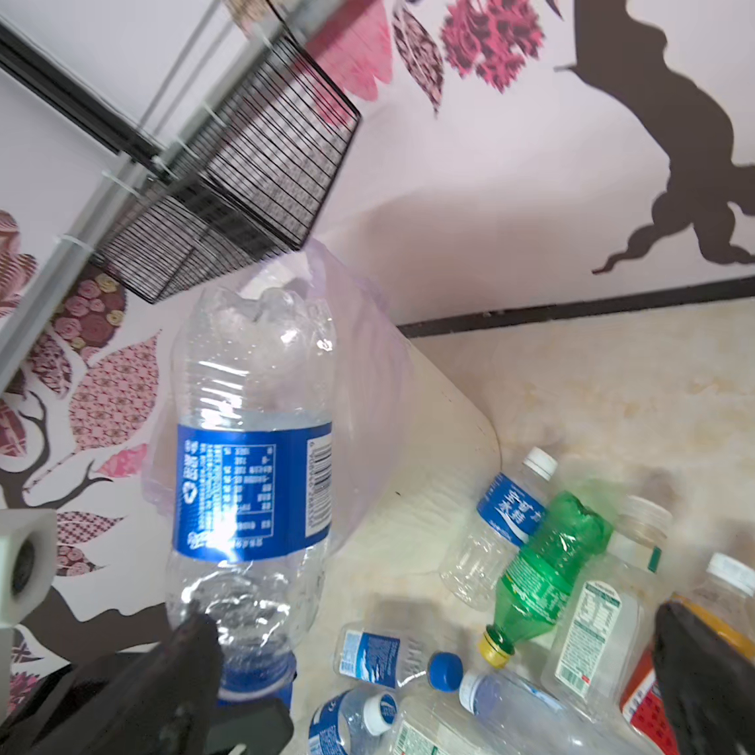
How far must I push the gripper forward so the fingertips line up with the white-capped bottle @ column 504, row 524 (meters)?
The white-capped bottle @ column 504, row 524 is 0.266 m ahead.
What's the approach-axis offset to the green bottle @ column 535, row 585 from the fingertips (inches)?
The green bottle @ column 535, row 585 is 8.2 in ahead.
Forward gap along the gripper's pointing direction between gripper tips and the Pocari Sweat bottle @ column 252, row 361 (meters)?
About 0.076 m along the axis.
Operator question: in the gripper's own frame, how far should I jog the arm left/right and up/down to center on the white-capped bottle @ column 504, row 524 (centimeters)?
Shift 7.2 cm right and 23.1 cm down.
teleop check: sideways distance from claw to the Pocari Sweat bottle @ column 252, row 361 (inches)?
2.4 in left.
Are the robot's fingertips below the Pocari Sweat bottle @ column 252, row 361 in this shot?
Yes.
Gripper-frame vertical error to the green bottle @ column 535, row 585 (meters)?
Move 0.241 m down.
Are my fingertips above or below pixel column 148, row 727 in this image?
In the image, the fingertips are above pixel column 148, row 727.
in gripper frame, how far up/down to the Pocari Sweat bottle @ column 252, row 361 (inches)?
It's 0.9 in up.
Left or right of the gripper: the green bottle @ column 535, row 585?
Right, no doubt.
